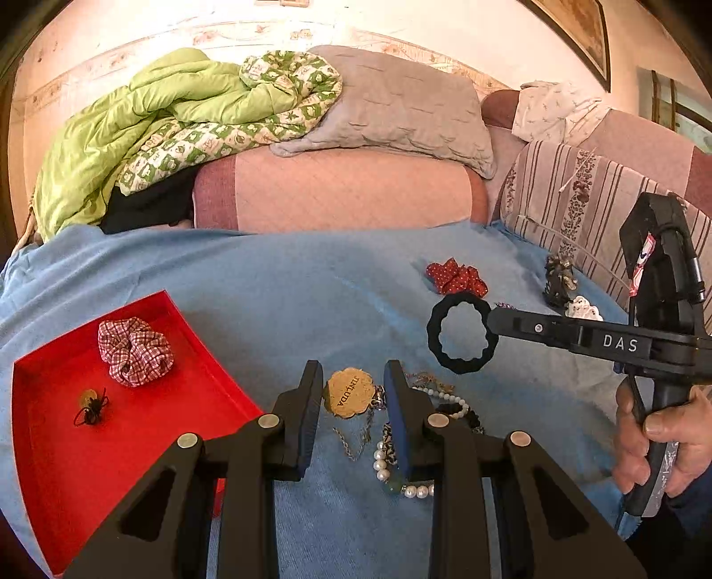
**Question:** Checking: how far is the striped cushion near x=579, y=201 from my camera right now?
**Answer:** I'd estimate 0.49 meters.

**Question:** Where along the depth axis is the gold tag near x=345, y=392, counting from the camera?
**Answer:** The gold tag near x=345, y=392 sits about 0.12 meters away.

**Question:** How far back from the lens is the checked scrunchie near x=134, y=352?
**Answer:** Its depth is about 0.19 meters.

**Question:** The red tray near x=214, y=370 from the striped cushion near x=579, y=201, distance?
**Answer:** I get 0.82 meters.

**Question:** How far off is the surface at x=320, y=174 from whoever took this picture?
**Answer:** Somewhere near 0.56 meters.

